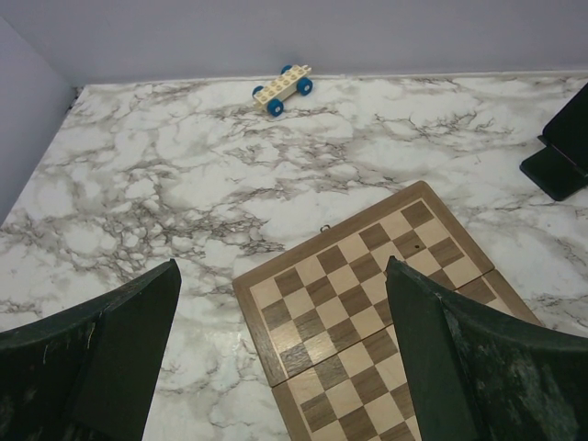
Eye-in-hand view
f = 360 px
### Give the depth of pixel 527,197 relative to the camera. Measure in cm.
46.1 centimetres

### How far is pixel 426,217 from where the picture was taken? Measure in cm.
45.3 centimetres

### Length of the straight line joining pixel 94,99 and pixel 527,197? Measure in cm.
82.3 centimetres

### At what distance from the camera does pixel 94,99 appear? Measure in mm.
762 millimetres

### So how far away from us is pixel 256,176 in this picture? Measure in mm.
573 millimetres

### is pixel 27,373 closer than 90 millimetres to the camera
yes

